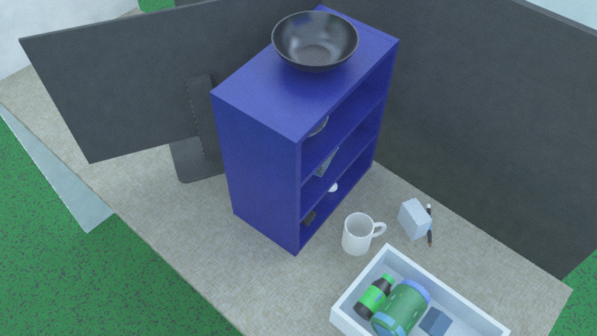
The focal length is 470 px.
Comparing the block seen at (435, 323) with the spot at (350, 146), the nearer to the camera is the block seen at (435, 323).
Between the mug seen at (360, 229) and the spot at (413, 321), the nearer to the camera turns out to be the spot at (413, 321).
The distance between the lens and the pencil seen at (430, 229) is 1.149 m.
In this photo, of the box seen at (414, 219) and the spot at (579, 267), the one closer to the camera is the box seen at (414, 219).
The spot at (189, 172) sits 1.247 m from the camera.
